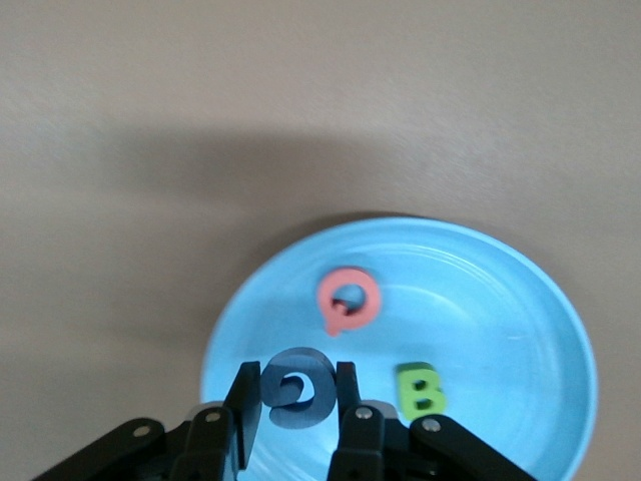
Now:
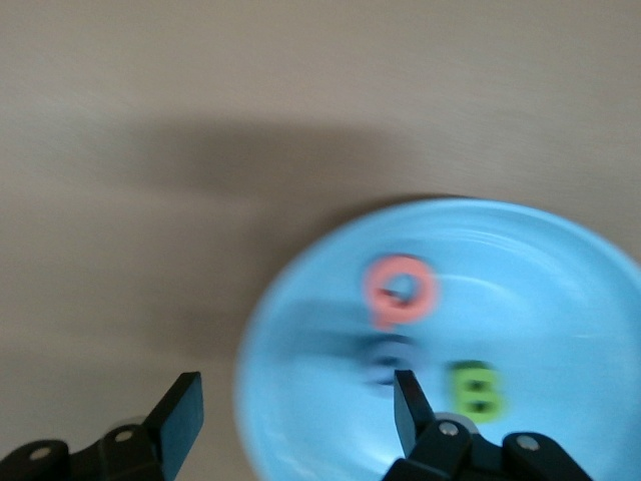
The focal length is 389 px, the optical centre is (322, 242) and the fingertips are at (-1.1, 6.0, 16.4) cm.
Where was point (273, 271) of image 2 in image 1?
[237, 281]
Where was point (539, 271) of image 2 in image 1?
[473, 281]
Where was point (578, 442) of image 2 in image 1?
[509, 434]
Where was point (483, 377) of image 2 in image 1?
[425, 377]
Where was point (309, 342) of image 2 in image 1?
[268, 346]
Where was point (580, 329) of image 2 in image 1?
[510, 331]
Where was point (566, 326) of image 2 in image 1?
[499, 329]
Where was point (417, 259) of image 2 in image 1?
[365, 270]
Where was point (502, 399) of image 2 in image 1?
[442, 397]
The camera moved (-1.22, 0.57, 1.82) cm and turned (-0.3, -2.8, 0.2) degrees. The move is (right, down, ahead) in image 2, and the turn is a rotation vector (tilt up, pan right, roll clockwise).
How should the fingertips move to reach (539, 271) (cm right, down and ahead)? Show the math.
In image 1: (473, 281)
Lens distortion: small
With the camera's turn undone = (473, 281) rotated by (0.3, 2.8, -0.2) degrees = (495, 279)
Disparity in x = 495 - 539 = -44 px
Pixels from centre = 495 - 322 = 173 px
Depth = (focal length * move right - pixels from centre * move ahead) / disparity = (389 * (-1.22) - 173 * 1.82) / (-44) = (-474.58 - 314.86) / (-44) = -789.44 / (-44) = 17.9 cm
Right of the camera = (x - centre x) * depth / focal length = (539 - 322) * 17.9 / 389 = 10.0 cm
Down from the camera = (y - centre y) * depth / focal length = (271 - 242) * 17.9 / 389 = 1.3 cm
Offset = (right, down, depth) - fingertips = (10.0, 1.3, 17.9) - (-1.1, 6.0, 16.4) = (11.1, -4.7, 1.5) cm
Would closing now pinch that exact spot? no
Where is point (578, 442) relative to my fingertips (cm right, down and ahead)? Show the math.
In image 1: (509, 434)
Lens distortion: small
With the camera's turn undone = (509, 434) rotated by (0.3, 2.8, -0.2) degrees = (533, 436)
Disparity in x = 533 - 578 = -45 px
Pixels from centre = 533 - 322 = 211 px
Depth = (focal length * move right - pixels from centre * move ahead) / disparity = (389 * (-1.22) - 211 * 1.82) / (-45) = (-474.58 - 384.02) / (-45) = -858.6 / (-45) = 19.1 cm
Right of the camera: about 12.7 cm
Down from the camera: about 10.0 cm
Offset = (right, down, depth) - fingertips = (12.7, 10.0, 19.1) - (-1.1, 6.0, 16.4) = (13.8, 4.0, 2.7) cm
Would closing now pinch that exact spot? no
